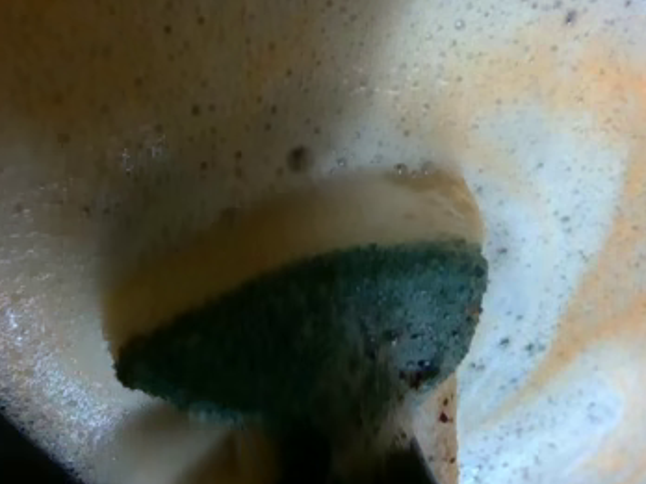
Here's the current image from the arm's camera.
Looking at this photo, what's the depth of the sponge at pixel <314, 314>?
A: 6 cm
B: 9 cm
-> B: 9 cm
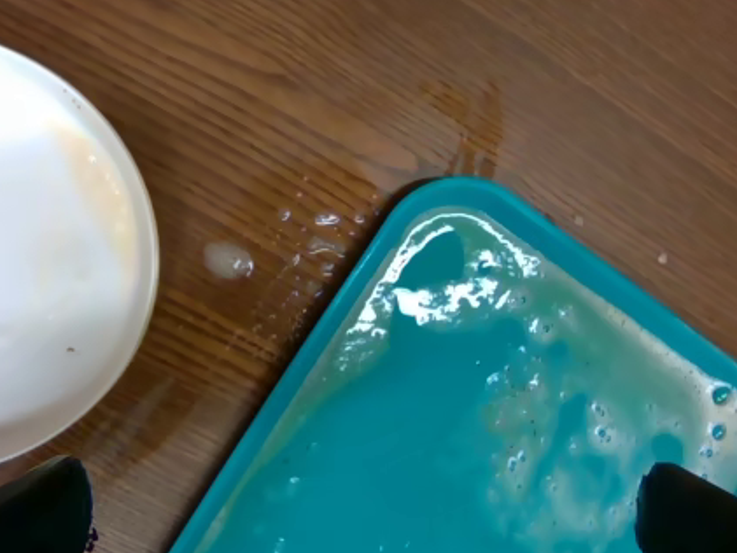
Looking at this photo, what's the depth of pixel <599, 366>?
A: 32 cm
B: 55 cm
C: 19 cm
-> A: 32 cm
